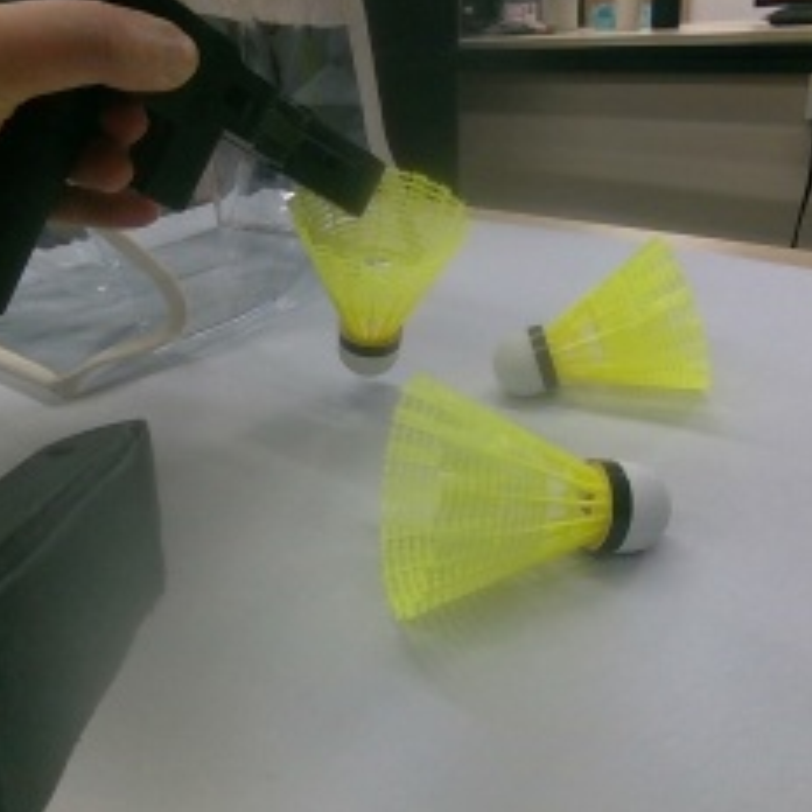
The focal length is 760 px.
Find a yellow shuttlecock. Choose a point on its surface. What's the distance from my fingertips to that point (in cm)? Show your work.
Where the fingertips would meet: at (507, 442), depth ≈ 11.2 cm
Yellow shuttlecock: at (379, 274), depth ≈ 28.7 cm
Forward = object depth − fingertip depth = 28.7 − 11.2 = 17.5 cm
Right of the fingertips ≈ -3.4 cm
Down from the fingertips ≈ -5.3 cm
Straight-line distance = √(forward² + right² + down²) = √(17.5² + (-3.4)² + (-5.3)²) = 18.6 cm
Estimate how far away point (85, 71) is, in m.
0.191
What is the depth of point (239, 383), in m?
0.344
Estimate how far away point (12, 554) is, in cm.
6.1
